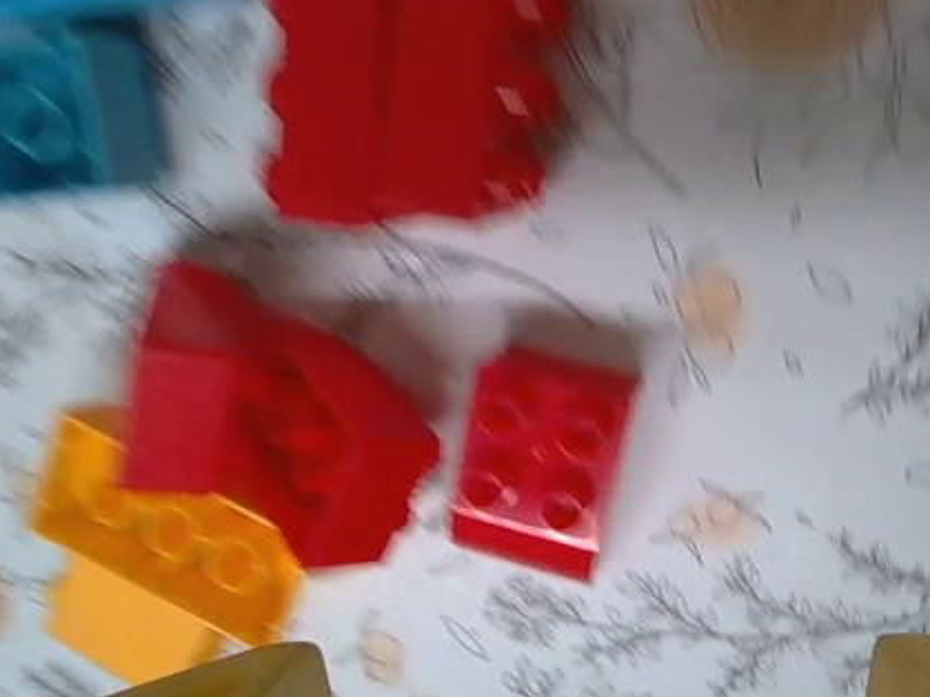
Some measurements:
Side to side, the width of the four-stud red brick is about 0.031 metres.
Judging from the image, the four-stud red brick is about 0.044 metres long.
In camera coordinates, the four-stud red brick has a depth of 0.174 metres.
